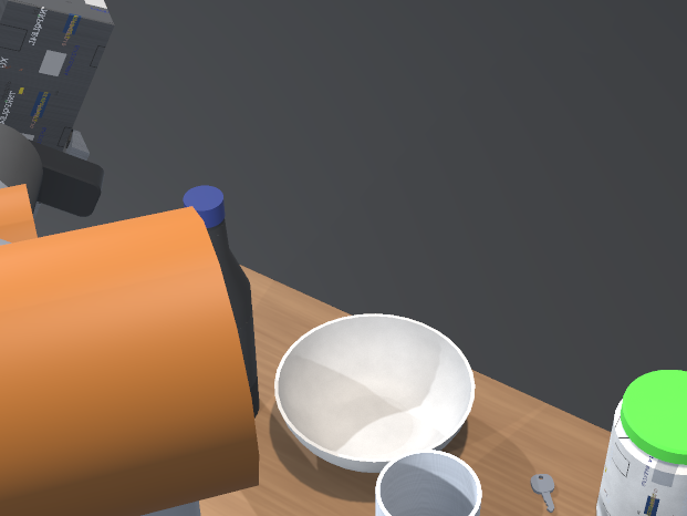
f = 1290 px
**Question:** what's the real distance the mug at column 433, row 505 to the jar at column 668, row 458
(in inches)
**Answer:** About 7.6 inches, straight-line.

**Question:** Please compute the straight-line distance between the bowl at column 373, row 390 and the key at column 543, row 488. (in inches)
**Answer:** It's about 6.8 inches.

**Question:** Report the depth value at the jar at column 668, row 458. (in inches)
**Answer:** 35.8 inches from the camera.

